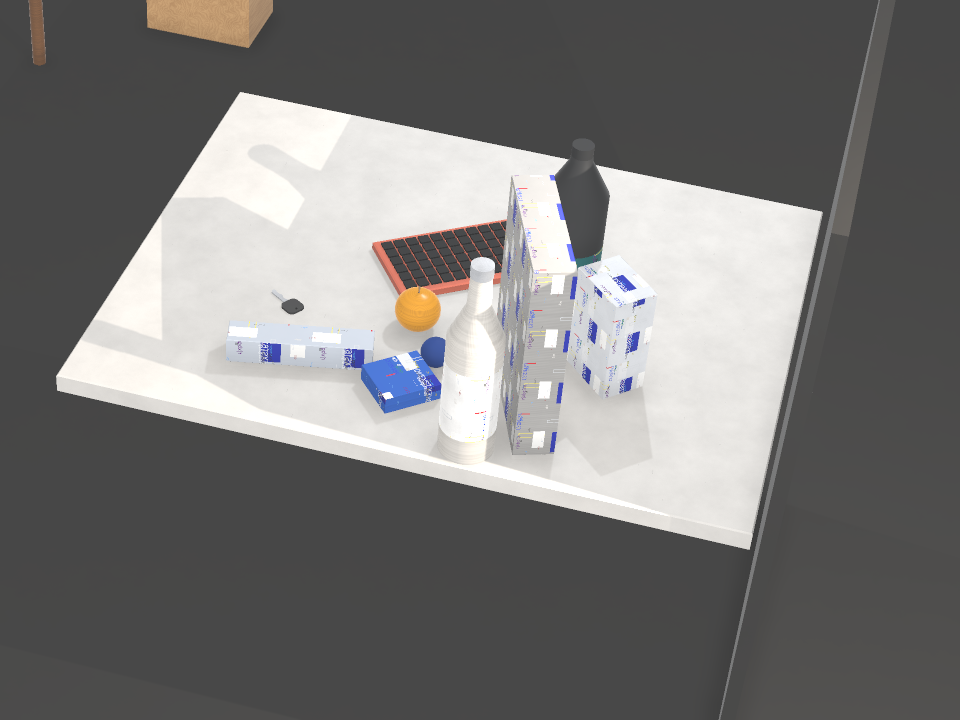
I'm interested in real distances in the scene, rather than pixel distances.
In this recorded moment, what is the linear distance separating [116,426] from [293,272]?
2.541 ft

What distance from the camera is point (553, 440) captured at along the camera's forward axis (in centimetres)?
274.0

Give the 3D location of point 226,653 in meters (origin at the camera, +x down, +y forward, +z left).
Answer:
(0.459, 3.269, 0.397)

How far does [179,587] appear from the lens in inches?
132.64

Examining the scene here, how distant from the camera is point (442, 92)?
4547 millimetres

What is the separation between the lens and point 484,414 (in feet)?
8.78

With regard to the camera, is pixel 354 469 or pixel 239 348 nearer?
pixel 239 348

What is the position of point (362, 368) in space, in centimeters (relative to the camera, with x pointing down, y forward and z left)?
(1.2, 282.7, 15.9)

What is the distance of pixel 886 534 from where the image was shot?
358.8cm

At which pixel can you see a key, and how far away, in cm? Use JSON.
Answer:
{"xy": [289, 304], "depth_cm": 295.0}

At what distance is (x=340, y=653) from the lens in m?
3.29

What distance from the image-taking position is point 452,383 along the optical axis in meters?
2.65

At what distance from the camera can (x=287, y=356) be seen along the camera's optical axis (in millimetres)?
2843

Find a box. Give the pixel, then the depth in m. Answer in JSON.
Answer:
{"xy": [299, 345], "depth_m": 2.830}

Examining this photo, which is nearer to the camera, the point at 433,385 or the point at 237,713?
the point at 433,385

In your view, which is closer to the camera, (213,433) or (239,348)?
(239,348)

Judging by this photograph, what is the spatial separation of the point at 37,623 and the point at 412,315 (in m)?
0.86

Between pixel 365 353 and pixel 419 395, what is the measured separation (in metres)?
0.10

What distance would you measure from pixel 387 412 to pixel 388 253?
33.1 centimetres
